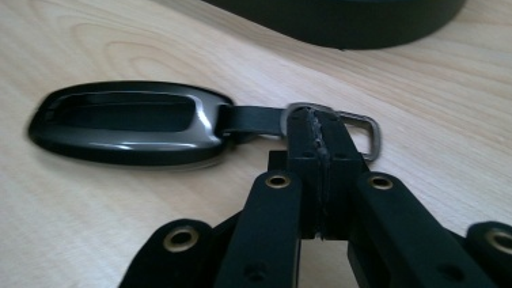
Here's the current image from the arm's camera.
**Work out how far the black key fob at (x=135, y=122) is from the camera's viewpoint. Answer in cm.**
approx. 12.1 cm

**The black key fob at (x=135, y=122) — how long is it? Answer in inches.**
approx. 3.1 in

